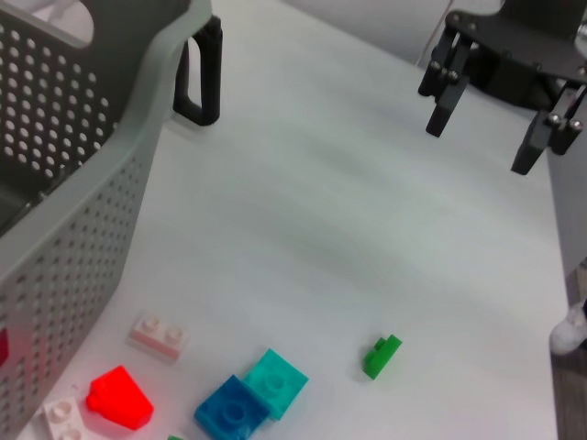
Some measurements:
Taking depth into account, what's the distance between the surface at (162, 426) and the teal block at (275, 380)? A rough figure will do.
About 72 mm.
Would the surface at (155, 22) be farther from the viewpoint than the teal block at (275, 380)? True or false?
False.
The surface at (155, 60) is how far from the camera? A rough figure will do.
About 211 mm.
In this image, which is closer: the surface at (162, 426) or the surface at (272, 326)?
The surface at (162, 426).
